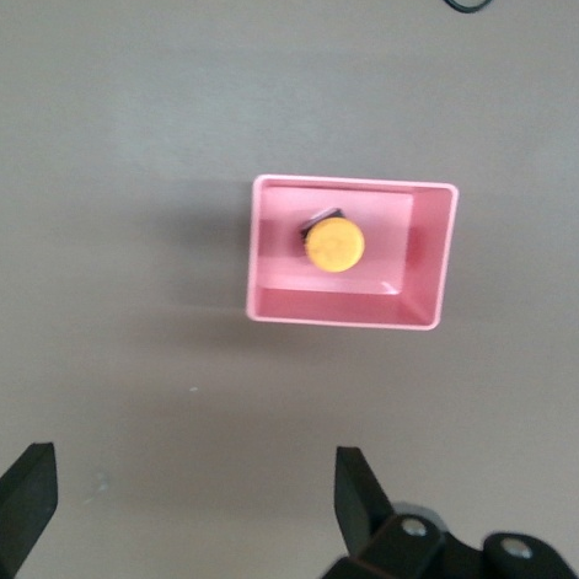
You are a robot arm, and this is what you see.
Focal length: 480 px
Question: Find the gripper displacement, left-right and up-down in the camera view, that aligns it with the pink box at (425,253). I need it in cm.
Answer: Right by 16.9cm, up by 6.0cm.

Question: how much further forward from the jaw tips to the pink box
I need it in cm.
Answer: 22.3cm.

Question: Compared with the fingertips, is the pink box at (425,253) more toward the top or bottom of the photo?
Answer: Top.

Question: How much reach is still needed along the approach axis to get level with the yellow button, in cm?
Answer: 18.3cm.

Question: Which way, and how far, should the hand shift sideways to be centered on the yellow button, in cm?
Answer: Right by 8.6cm.

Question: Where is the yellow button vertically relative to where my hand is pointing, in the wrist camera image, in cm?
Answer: Up by 6.6cm.

